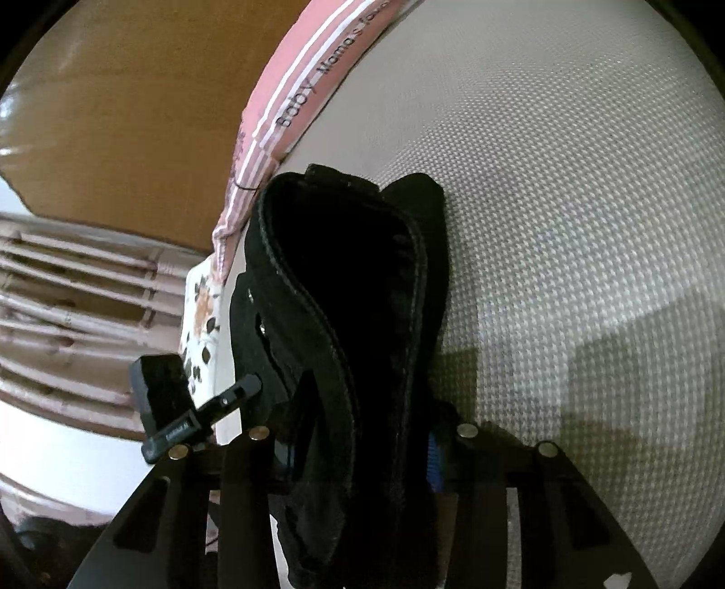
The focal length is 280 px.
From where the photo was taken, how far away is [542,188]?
0.081 meters

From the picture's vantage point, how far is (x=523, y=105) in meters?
0.085

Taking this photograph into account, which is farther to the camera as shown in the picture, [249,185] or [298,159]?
[249,185]

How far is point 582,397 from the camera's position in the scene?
0.203 feet

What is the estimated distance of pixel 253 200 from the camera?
57.5 centimetres

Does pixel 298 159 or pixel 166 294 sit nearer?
pixel 298 159

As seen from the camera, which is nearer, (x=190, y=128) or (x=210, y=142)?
(x=190, y=128)

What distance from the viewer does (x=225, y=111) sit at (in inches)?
19.48

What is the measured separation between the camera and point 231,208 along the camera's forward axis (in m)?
0.583

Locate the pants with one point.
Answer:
[353,326]

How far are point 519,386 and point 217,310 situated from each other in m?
0.897

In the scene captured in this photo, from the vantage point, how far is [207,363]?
765 millimetres

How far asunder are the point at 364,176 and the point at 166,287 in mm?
1259

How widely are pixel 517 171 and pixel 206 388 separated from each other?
890mm

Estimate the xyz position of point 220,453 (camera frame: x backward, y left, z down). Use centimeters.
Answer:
(-7.0, 4.2, 4.4)

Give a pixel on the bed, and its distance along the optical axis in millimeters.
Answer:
(566, 204), 73 millimeters

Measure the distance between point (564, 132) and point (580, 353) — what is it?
83mm

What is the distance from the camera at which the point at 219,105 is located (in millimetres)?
473

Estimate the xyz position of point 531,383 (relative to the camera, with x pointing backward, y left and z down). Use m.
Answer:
(-0.078, -0.057, 0.025)
